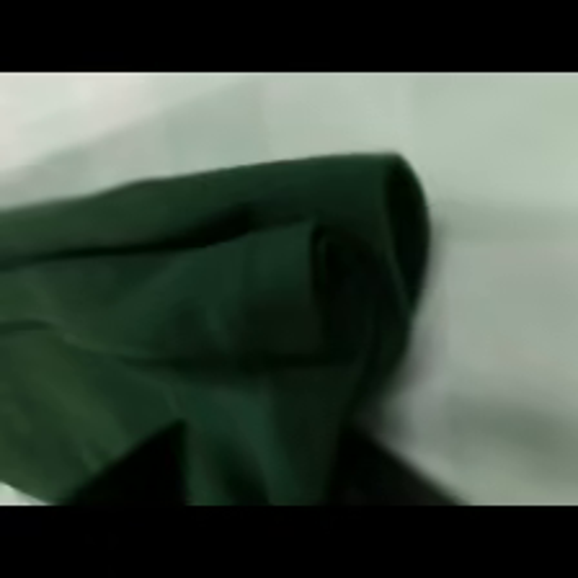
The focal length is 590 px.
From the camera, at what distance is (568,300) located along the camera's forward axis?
4.92 inches

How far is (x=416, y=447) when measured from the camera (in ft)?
0.55

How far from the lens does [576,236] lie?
0.12 metres

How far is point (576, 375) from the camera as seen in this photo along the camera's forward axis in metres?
0.13

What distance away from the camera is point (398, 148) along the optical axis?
13.6 cm

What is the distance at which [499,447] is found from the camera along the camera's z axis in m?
0.15

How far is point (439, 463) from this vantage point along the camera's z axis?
0.17 m

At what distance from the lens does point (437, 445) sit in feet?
0.54

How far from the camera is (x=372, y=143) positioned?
0.458ft
